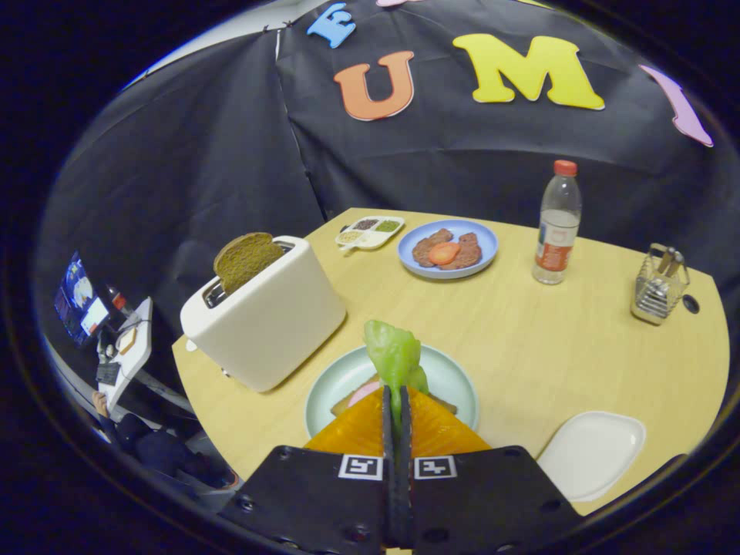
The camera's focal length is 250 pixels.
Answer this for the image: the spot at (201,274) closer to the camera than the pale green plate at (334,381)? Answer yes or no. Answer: No
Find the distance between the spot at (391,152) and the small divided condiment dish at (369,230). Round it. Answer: 34cm
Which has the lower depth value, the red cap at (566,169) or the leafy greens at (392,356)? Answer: The leafy greens
